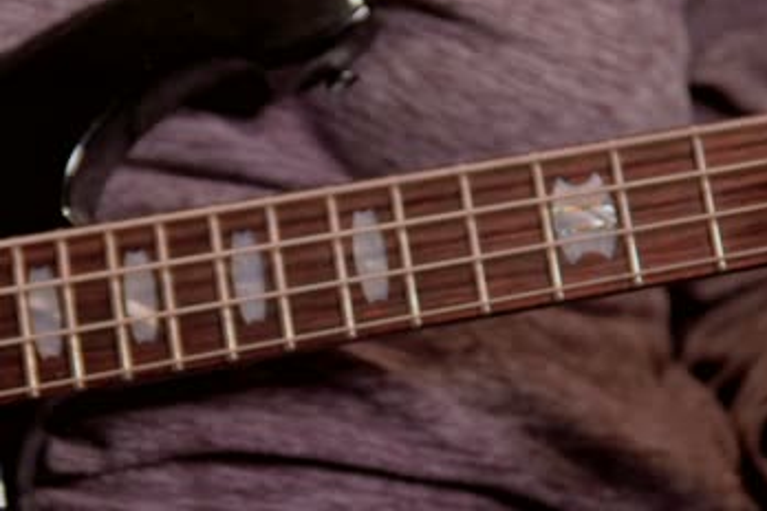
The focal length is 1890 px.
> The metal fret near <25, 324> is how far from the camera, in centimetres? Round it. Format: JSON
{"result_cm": 74}
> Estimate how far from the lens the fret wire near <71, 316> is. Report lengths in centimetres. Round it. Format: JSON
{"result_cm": 74}
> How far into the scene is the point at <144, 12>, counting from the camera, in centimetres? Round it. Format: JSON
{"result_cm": 76}
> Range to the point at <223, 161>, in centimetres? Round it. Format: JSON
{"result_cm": 82}
